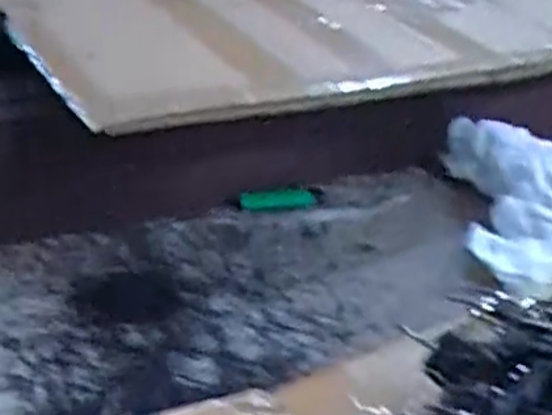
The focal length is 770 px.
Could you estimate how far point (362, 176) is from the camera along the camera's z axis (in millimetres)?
736

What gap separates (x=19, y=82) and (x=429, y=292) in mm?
382

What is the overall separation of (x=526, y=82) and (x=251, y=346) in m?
0.415

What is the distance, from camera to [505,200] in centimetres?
66.9

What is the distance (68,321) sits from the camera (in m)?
0.554

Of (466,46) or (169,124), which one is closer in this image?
(169,124)

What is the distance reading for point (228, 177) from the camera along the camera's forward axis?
65.4 cm

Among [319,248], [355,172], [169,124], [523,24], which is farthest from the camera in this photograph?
[523,24]

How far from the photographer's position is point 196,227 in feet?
2.225

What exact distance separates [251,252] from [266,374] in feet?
0.480

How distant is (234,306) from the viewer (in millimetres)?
586

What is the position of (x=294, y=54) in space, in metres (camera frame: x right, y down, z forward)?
(0.019, -0.160, 0.806)

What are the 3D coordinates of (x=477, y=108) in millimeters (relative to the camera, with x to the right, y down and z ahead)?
(200, -98, 756)

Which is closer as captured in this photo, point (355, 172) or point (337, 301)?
point (337, 301)

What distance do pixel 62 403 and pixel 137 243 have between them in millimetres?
190

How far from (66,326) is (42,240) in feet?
0.356

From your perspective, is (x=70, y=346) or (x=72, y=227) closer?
(x=70, y=346)

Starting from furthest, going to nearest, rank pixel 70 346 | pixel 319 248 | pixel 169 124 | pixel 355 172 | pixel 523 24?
pixel 523 24 → pixel 355 172 → pixel 319 248 → pixel 169 124 → pixel 70 346

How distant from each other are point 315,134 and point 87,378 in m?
0.283

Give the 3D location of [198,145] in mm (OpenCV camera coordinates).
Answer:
(-61, -49, 614)

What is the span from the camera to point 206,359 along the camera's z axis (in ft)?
1.756

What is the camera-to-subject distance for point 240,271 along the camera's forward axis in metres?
0.618

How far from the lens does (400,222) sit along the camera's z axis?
690 mm
